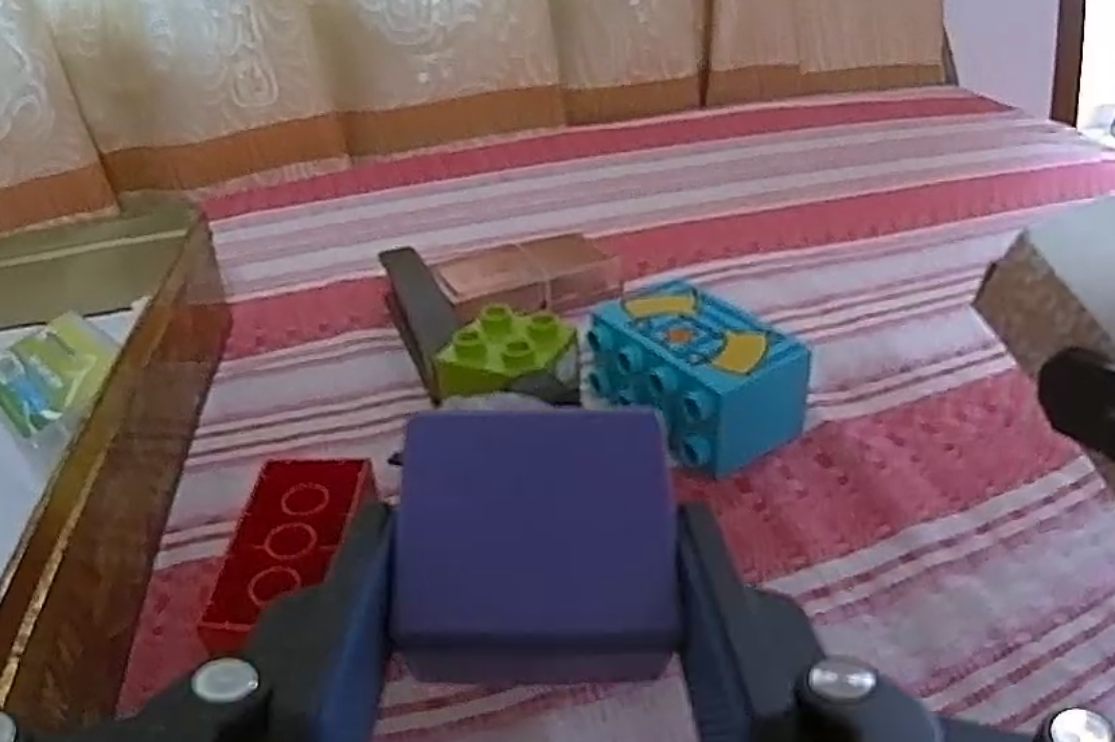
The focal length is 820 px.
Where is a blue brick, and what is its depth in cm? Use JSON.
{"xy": [698, 375], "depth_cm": 22.7}
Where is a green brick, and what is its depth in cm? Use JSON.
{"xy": [506, 348], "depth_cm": 23.2}
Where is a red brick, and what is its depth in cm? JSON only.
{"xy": [284, 550], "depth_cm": 19.5}
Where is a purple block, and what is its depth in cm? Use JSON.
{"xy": [533, 543], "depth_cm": 10.7}
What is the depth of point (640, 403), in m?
0.252
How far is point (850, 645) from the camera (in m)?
0.172
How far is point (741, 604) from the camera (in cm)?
9.1
